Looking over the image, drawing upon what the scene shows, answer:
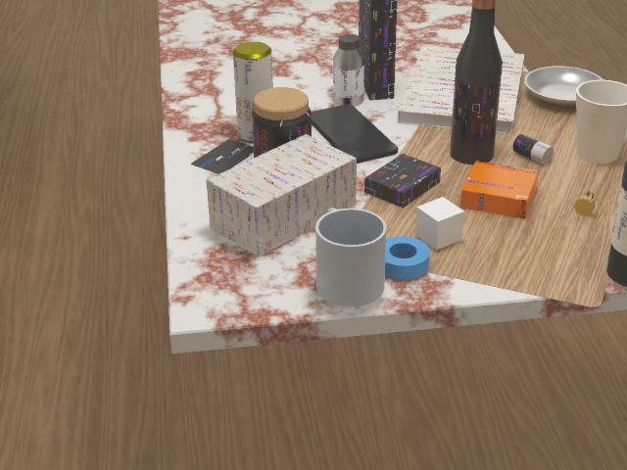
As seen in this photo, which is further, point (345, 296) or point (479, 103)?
point (479, 103)

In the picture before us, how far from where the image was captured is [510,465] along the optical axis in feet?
6.41

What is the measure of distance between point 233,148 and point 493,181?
0.37 m

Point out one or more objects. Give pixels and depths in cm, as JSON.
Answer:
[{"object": "cup", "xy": [601, 119], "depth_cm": 136.4}, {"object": "box", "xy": [499, 189], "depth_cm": 130.3}]

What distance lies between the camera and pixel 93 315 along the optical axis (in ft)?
7.71

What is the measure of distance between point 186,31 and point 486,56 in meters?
0.67

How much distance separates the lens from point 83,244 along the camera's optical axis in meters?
2.59

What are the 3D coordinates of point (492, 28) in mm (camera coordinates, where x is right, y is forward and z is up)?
(226, 1323, 261)

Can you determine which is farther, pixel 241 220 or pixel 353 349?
pixel 353 349

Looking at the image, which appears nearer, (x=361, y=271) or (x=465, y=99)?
(x=361, y=271)

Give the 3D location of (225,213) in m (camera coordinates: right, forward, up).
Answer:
(-0.105, 1.247, 0.025)

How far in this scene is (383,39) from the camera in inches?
60.13

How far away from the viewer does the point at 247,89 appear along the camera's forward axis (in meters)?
1.42

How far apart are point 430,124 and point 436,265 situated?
352mm

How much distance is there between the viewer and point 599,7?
12.730ft

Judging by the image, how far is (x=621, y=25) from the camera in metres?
3.73

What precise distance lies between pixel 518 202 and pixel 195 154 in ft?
1.48

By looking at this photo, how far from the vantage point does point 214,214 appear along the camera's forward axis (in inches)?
49.90
